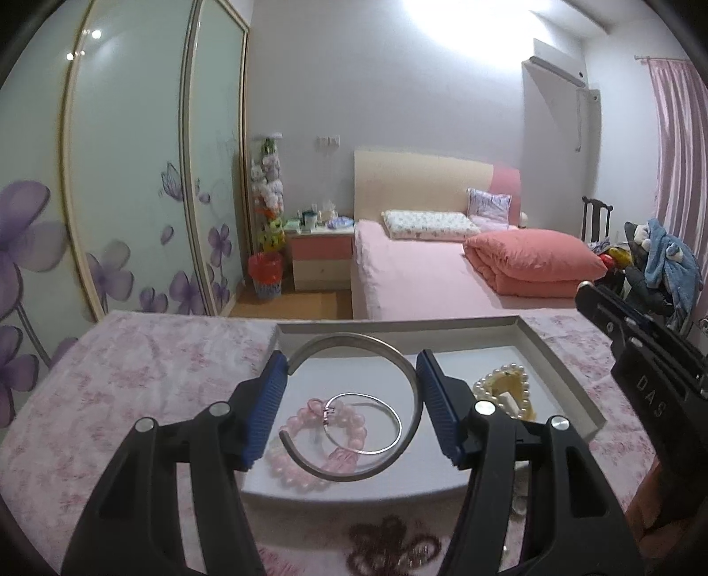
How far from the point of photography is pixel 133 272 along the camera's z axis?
0.82 m

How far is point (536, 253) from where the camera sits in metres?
1.03

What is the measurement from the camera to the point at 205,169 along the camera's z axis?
1326 millimetres

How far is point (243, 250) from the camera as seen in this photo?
204.0 centimetres

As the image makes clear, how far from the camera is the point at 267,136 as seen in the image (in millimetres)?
1759

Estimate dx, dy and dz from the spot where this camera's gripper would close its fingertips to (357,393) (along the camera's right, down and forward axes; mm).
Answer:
(5, 70, 130)

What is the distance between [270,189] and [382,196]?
845 mm

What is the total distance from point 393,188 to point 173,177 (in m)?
1.54

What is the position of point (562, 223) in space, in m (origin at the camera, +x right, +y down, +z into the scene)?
(2.207, -0.685, 2.180)

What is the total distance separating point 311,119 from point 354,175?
0.58 meters

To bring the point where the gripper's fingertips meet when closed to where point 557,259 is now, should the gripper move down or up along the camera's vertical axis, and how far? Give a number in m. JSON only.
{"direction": "up", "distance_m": 0.172}

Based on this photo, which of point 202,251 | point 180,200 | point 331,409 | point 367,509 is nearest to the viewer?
point 367,509

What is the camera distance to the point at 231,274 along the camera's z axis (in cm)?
181.6

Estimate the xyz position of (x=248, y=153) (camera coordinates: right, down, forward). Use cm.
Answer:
(-81.3, -104.9, 181.8)

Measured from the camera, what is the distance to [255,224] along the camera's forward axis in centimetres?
202.2

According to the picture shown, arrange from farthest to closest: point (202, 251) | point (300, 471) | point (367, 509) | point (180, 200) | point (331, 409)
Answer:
point (202, 251)
point (180, 200)
point (331, 409)
point (300, 471)
point (367, 509)

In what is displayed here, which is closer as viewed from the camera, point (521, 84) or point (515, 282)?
point (515, 282)

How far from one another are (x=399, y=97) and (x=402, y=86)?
10.8 centimetres

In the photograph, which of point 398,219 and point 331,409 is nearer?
point 331,409

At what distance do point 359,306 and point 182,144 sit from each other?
1.25 meters

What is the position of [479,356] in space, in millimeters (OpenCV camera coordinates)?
(159, 85, 308)

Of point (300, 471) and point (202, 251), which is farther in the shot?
point (202, 251)

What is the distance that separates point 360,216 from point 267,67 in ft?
4.96

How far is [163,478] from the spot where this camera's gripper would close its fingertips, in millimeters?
100

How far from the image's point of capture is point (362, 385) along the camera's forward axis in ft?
0.90

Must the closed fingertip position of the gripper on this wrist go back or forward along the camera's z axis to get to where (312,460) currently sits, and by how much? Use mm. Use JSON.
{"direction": "forward", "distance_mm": 59}

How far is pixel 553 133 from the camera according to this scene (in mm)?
1793
